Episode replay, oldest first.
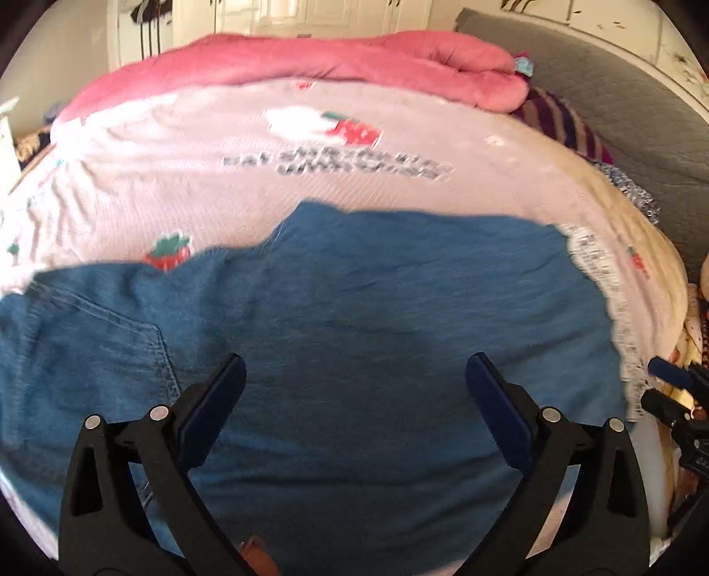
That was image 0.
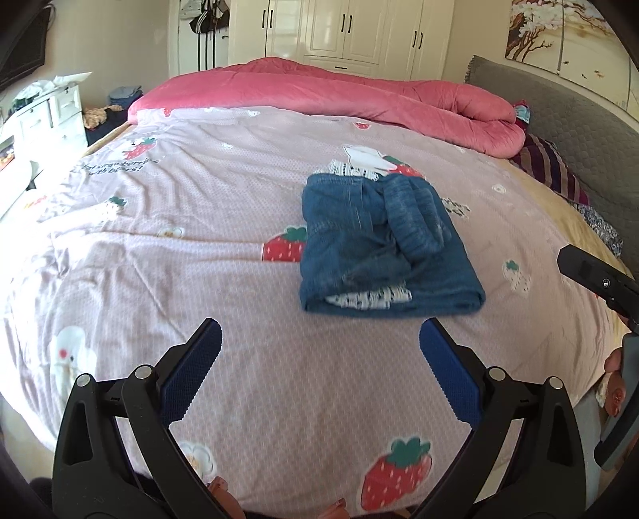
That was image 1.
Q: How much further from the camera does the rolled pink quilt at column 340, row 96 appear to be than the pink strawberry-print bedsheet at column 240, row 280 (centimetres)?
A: Around 37.2 centimeters deeper.
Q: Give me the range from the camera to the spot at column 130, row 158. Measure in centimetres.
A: Depth: 39.5 centimeters.
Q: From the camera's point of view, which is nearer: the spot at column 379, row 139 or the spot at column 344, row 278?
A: Closer: the spot at column 344, row 278
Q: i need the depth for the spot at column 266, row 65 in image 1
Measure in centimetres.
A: The depth is 108.3 centimeters.
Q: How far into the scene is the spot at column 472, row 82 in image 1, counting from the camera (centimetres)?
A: The depth is 136.1 centimeters.
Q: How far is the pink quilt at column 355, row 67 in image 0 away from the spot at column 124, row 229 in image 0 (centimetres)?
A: About 58.8 centimeters apart.
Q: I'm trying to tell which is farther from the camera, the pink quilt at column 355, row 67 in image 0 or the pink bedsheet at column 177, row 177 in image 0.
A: The pink quilt is farther.
